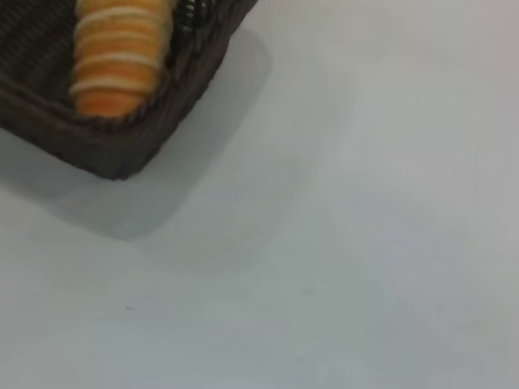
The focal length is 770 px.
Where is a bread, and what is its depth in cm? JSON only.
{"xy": [121, 48], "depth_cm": 44.9}
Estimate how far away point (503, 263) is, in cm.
48.1
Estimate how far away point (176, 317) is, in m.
0.46
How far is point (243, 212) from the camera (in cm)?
49.1
